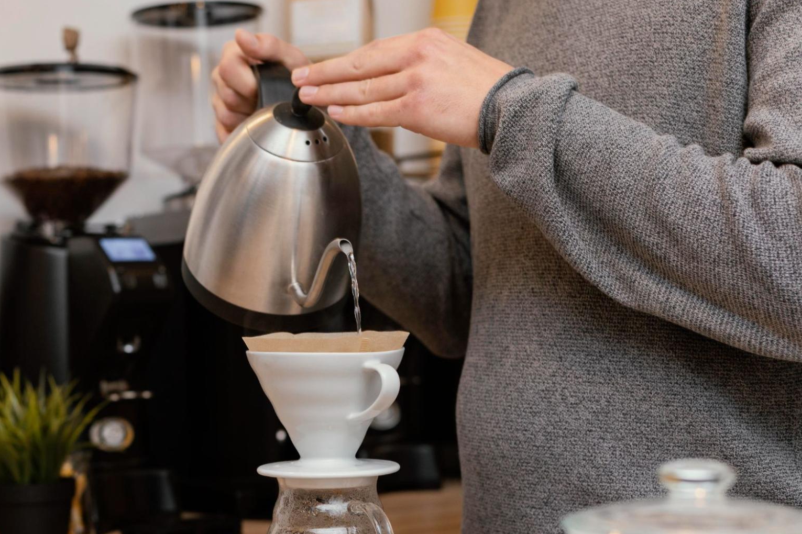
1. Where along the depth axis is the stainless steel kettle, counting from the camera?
1.33 m
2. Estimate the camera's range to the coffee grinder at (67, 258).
1.90 m
